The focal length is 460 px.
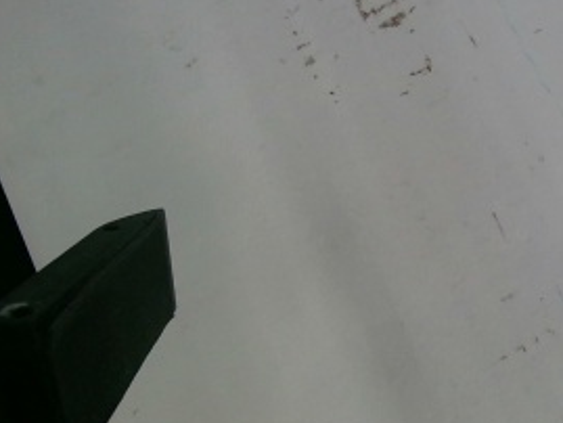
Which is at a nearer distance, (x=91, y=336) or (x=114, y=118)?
(x=91, y=336)

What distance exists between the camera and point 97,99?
0.887 feet

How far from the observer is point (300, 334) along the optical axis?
0.244m

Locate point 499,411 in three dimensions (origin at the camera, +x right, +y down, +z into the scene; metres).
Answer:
(0.114, 0.105, 0.228)

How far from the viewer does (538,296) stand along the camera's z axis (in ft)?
0.756

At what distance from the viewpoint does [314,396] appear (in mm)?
240

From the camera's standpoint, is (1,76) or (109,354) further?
(1,76)

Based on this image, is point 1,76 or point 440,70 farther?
point 1,76

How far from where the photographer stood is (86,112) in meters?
0.270

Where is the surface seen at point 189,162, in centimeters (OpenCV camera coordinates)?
(-5.0, -2.7, 26.0)

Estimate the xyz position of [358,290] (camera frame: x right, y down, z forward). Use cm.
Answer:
(4.2, 4.2, 24.3)

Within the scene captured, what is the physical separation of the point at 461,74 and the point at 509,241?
0.323ft

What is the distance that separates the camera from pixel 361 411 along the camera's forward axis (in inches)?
9.32

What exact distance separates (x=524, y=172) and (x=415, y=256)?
0.077 meters

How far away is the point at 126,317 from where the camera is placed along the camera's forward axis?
8.2 cm

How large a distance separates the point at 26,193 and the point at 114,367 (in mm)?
224

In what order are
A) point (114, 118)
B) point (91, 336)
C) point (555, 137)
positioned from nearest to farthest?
point (91, 336) → point (555, 137) → point (114, 118)

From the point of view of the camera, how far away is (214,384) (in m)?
0.247

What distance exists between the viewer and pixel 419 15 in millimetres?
253

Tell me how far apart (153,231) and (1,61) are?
248 mm

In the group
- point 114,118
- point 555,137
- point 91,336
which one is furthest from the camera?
point 114,118

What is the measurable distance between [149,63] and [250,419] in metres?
0.203

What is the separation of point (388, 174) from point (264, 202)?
70 mm
